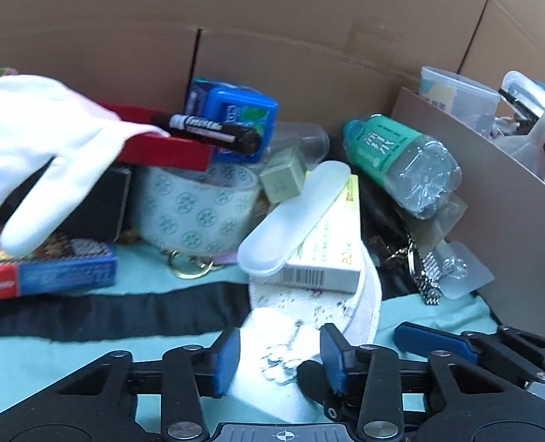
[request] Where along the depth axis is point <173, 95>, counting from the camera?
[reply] 264 mm
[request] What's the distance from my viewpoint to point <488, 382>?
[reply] 69 mm
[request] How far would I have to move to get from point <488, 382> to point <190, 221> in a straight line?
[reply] 171 mm
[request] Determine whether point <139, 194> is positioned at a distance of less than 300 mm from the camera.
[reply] Yes
